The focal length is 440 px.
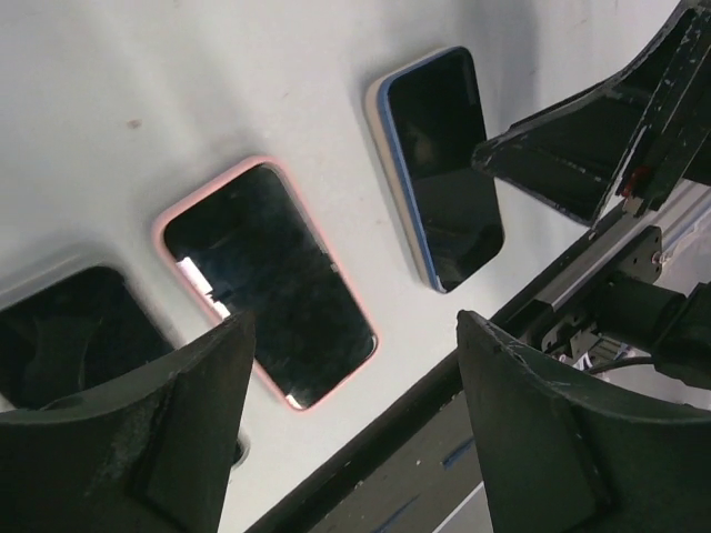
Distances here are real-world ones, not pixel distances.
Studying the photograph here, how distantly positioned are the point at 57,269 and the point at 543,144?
0.244 m

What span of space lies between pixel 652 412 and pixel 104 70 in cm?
21.9

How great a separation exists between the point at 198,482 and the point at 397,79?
21.2cm

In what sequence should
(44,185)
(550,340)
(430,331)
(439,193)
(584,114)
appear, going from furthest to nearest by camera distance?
(550,340)
(430,331)
(439,193)
(584,114)
(44,185)

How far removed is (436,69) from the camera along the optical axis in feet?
0.808

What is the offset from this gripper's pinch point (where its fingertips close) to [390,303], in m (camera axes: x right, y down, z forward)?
(0.023, 0.006, 0.151)

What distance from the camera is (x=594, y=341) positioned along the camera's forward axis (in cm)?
44.4

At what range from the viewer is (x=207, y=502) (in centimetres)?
10.3

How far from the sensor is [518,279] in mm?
370

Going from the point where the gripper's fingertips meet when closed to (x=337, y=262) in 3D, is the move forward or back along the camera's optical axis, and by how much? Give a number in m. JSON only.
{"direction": "forward", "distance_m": 0.105}

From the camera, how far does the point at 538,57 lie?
309 millimetres

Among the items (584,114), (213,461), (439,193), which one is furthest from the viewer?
(439,193)

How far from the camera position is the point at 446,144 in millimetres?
265

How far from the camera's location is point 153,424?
77 millimetres

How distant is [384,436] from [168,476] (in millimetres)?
281

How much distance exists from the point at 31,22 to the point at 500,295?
1.103ft

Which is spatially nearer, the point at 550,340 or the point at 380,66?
the point at 380,66

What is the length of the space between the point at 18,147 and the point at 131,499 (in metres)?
0.168

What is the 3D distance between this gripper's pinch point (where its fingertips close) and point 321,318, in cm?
11.4

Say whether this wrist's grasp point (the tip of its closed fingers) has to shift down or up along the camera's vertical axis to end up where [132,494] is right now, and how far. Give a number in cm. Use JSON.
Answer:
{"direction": "down", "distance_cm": 1.9}

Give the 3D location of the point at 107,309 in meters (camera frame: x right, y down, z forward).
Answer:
(-0.117, 0.018, 0.199)

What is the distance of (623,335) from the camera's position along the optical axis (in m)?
0.405

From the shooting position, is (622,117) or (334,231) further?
(334,231)

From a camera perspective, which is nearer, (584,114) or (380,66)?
(584,114)

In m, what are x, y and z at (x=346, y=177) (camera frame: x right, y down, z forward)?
(-0.008, -0.055, 0.255)

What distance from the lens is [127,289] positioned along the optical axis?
0.659ft

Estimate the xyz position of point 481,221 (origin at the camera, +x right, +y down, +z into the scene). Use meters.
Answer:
(0.085, -0.034, 0.300)
